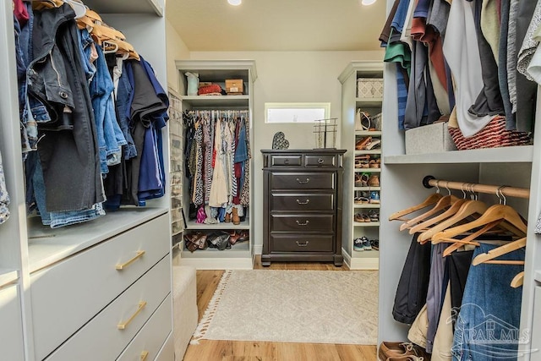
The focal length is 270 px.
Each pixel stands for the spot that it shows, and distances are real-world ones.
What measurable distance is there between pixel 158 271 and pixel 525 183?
5.14 ft

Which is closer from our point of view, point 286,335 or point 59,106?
point 59,106

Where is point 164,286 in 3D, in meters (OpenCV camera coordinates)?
(-0.52, 0.52, 1.31)

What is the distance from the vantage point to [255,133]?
323 cm

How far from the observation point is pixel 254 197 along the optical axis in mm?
3141

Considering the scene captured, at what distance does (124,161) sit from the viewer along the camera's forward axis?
1131 millimetres

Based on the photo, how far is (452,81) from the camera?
3.01ft

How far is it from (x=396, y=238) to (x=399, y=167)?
0.37 metres

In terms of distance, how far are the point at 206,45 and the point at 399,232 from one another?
2.80m

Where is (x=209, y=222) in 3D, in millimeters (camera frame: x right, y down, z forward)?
(-649, 448, 2836)

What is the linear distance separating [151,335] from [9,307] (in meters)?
0.74

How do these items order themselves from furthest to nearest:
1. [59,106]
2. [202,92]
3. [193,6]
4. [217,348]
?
[202,92]
[193,6]
[217,348]
[59,106]

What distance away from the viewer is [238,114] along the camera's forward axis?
2.79m

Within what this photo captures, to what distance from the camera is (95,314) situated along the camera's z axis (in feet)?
2.68

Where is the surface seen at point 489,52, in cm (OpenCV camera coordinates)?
(61, -36, 75)

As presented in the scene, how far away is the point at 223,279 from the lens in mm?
2564

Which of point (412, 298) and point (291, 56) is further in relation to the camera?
point (291, 56)

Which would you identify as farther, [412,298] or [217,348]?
[217,348]

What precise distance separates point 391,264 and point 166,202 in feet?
3.95

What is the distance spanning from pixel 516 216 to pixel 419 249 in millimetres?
375

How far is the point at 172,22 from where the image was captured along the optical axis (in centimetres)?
258

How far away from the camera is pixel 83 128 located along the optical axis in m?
0.80

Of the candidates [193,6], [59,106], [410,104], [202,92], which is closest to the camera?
[59,106]
